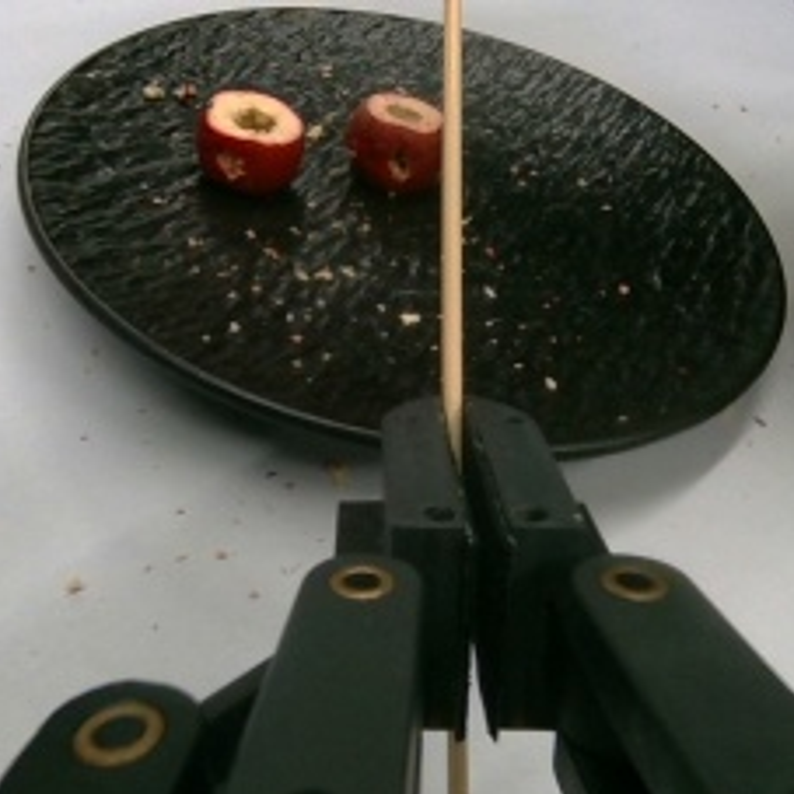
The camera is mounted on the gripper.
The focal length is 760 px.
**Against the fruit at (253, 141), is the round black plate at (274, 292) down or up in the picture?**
down

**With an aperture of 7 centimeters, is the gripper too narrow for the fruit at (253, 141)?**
no

